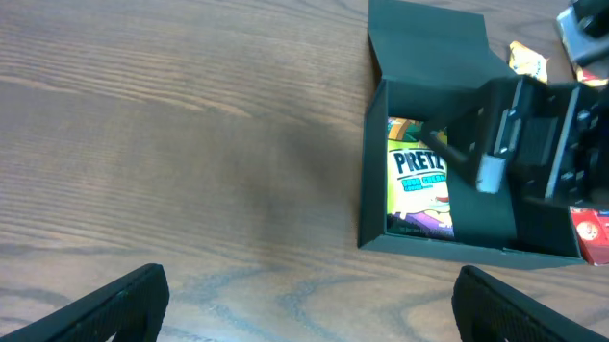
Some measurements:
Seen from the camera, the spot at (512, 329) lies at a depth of 6.8 cm.
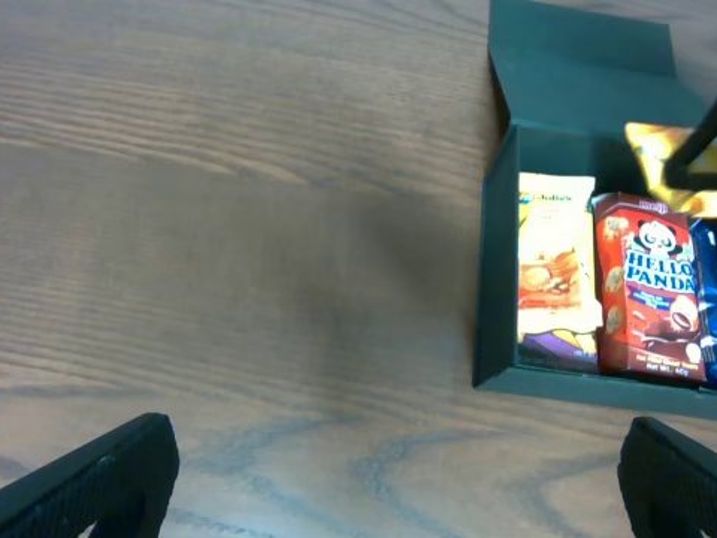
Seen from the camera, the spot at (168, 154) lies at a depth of 41.5 cm.
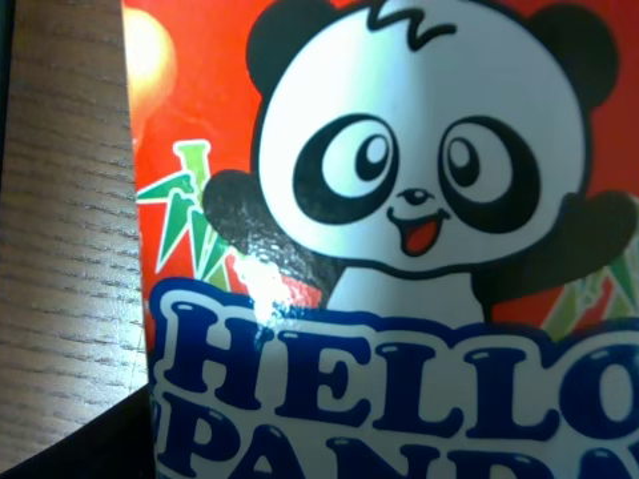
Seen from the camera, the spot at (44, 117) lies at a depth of 8.9 cm.
